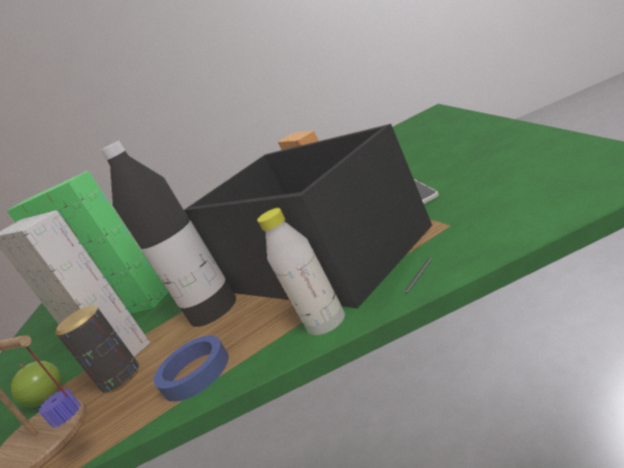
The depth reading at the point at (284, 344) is 65 cm.
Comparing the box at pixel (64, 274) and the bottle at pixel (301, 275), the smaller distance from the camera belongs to the bottle.
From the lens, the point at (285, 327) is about 69 cm away.
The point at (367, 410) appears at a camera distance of 157 cm.
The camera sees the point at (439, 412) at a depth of 143 cm.
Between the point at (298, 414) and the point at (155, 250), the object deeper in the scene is the point at (298, 414).
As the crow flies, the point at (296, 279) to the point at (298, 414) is 122 cm.
